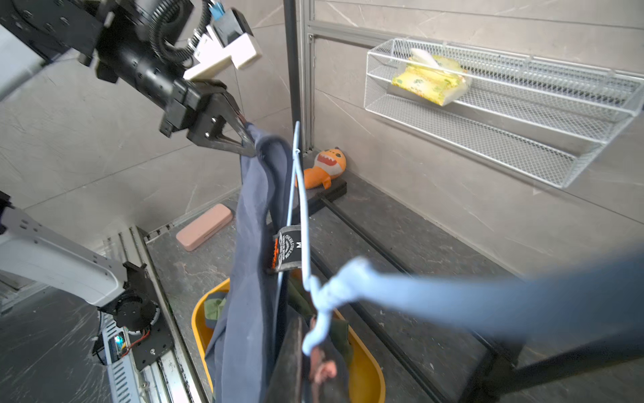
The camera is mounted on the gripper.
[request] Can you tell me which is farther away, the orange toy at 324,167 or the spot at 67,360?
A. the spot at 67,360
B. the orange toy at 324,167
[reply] B
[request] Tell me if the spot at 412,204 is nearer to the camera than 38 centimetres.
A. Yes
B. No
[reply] B
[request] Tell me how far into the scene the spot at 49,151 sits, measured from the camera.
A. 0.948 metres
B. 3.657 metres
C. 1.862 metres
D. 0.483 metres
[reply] D
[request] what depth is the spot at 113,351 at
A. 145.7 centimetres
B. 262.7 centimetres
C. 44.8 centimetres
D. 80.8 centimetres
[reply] C
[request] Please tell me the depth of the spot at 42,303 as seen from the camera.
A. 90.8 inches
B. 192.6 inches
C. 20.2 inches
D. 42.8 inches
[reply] C
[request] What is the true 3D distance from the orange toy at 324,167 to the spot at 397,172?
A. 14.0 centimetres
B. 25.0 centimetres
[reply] B
